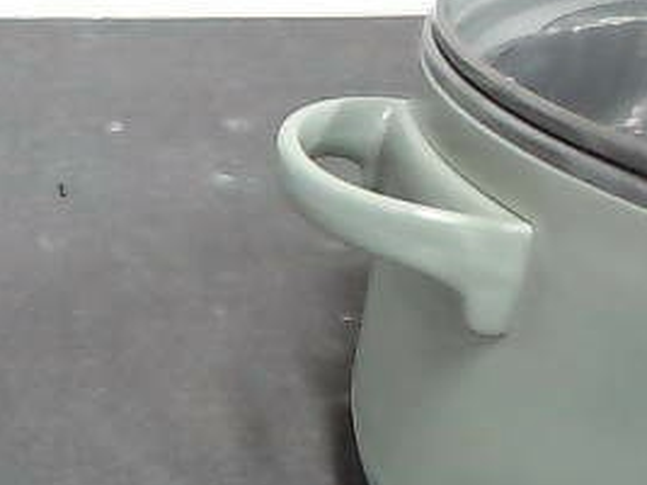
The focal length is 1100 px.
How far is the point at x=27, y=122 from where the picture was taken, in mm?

566 millimetres

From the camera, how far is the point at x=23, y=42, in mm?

685 millimetres

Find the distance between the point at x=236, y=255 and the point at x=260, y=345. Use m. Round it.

0.07 metres

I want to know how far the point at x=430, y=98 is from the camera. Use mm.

256 millimetres

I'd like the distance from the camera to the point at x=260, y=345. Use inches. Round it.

16 inches

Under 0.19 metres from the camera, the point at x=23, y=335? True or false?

False

